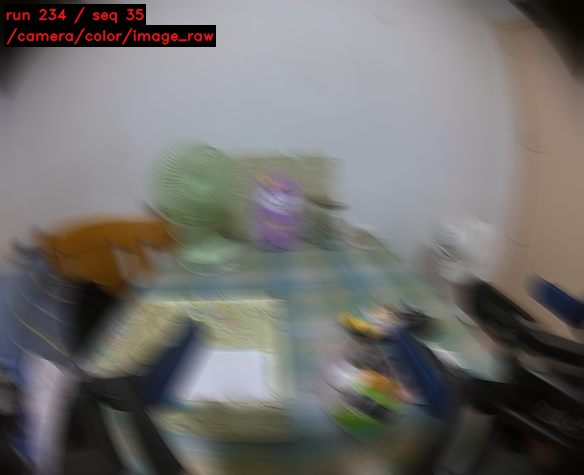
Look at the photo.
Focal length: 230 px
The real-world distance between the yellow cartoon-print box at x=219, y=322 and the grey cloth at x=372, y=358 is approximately 21 cm.
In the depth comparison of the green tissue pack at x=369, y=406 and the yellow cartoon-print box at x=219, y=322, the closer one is the green tissue pack.
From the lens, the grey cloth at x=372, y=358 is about 26 cm away.
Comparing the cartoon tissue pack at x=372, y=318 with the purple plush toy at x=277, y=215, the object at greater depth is the purple plush toy.
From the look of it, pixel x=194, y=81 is 53 cm from the camera.
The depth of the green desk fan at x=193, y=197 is 49 cm.
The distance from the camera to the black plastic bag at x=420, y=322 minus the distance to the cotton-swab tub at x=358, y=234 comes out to -36 cm.
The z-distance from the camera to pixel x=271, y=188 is 67 cm.
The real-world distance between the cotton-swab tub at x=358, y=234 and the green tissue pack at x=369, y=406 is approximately 55 cm.
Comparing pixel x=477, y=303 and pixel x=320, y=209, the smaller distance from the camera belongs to pixel x=477, y=303.
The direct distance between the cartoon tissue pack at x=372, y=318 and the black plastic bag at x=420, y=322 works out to 9 cm.
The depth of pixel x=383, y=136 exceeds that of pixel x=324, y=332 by 31 cm.
